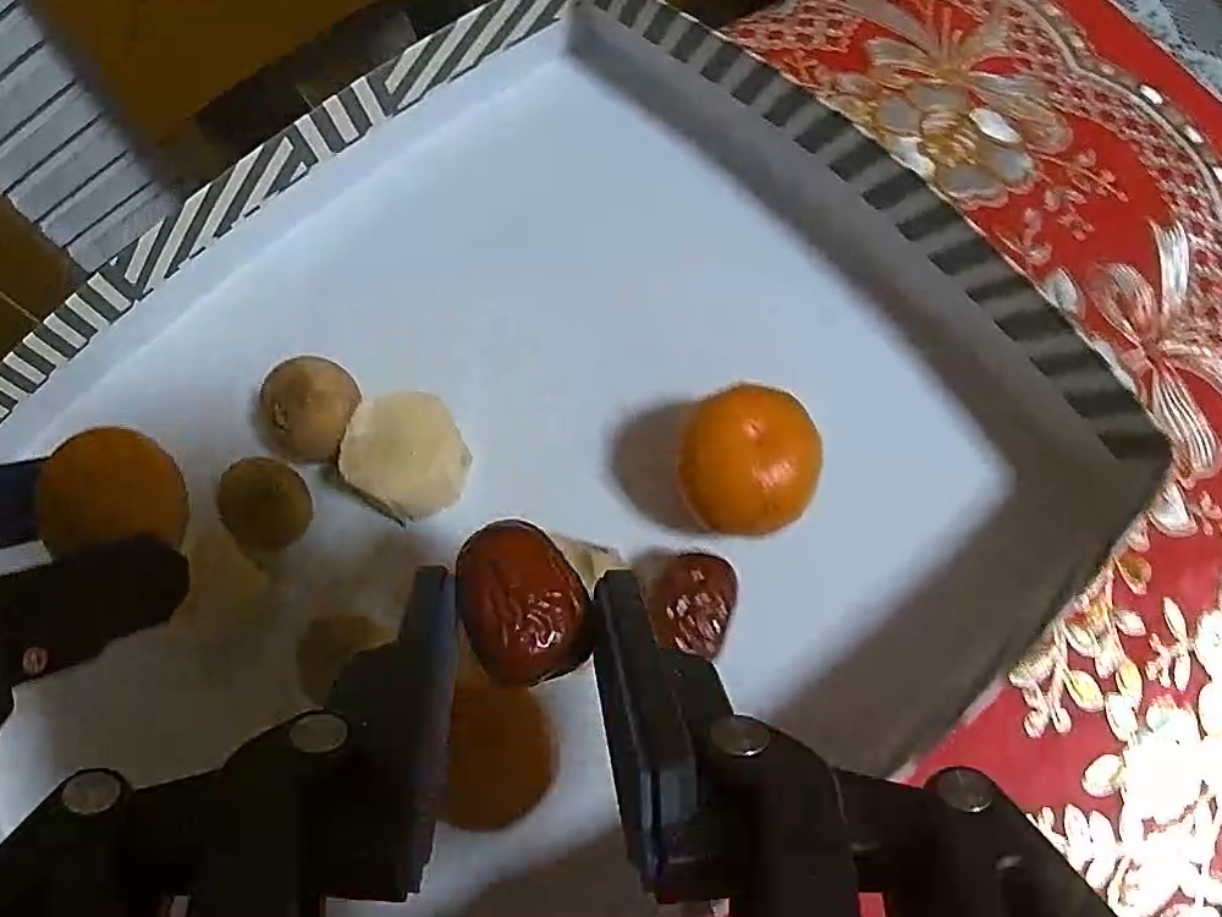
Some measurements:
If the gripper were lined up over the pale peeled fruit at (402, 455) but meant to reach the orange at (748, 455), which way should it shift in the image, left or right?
Right.

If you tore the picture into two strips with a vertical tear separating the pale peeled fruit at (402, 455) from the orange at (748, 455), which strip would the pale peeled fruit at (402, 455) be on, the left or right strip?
Left.

